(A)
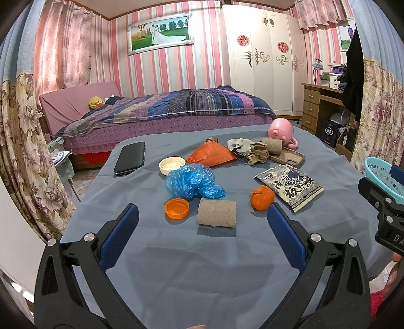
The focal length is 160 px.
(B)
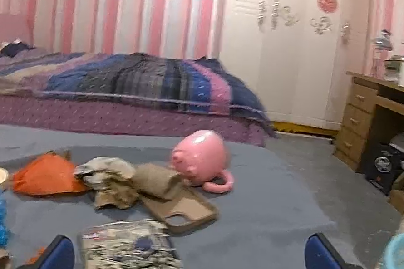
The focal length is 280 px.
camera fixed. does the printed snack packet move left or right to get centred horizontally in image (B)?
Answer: Right.
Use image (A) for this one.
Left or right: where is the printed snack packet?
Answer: Right.
